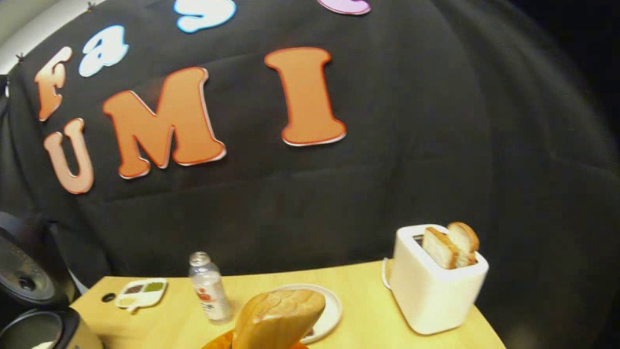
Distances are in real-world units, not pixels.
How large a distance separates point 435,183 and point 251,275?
2.026 ft

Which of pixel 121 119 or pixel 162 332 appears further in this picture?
pixel 121 119

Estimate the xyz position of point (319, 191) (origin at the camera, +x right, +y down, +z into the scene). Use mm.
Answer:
(25, 49, 665)

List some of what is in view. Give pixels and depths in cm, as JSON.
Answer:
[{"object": "wooden spoon", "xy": [274, 331], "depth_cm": 7.5}, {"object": "small sauce dish", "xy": [142, 292], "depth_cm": 54.2}]

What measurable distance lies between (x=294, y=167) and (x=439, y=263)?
43.1cm

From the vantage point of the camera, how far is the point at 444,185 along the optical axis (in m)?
0.666

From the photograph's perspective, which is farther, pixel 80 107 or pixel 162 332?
pixel 80 107

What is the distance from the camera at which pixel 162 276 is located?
705 mm

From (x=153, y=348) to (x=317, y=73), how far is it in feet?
2.741

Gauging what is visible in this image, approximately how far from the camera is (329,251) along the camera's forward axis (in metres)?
0.694

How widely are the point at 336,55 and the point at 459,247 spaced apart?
0.570m

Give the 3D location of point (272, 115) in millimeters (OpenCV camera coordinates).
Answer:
(-89, -174, 628)

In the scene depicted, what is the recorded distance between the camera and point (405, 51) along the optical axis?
2.000 ft

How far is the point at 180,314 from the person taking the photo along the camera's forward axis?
1.541 ft

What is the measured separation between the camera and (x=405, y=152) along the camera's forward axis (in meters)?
0.652

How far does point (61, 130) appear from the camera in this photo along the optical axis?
58.2 cm

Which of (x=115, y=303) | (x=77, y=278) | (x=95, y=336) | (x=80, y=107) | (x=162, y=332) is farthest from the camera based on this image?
(x=77, y=278)

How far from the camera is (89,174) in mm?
624
